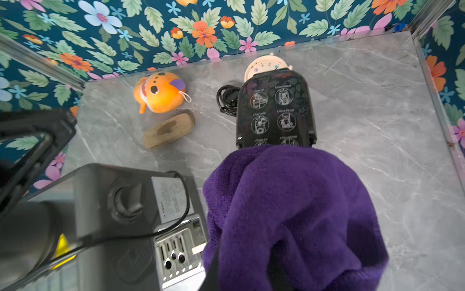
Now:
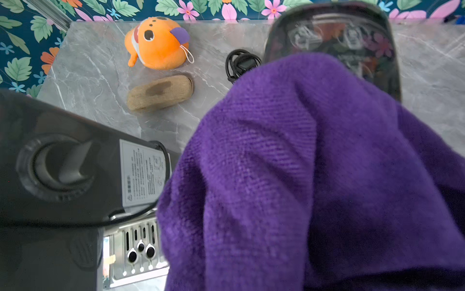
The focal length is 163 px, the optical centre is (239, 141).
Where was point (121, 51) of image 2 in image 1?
[130, 100]
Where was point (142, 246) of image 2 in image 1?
[174, 255]
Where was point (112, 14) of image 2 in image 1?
[118, 71]
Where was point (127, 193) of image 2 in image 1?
[162, 213]
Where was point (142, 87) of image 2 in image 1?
[153, 129]
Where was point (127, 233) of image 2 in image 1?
[161, 247]
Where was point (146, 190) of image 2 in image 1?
[174, 209]
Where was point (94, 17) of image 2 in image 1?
[103, 76]
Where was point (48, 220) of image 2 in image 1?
[129, 234]
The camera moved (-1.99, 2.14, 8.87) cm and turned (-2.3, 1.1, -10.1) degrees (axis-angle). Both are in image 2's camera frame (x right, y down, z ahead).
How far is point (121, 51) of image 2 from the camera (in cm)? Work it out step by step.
Same point in image 1: (130, 100)
Lens distortion: small, but non-square pixels can throw off triangulation
Estimated depth ≈ 48.4 cm
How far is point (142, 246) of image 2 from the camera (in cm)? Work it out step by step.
Same point in image 1: (174, 255)
Lens distortion: small, but non-square pixels can throw off triangulation
Estimated depth ≈ 30.7 cm
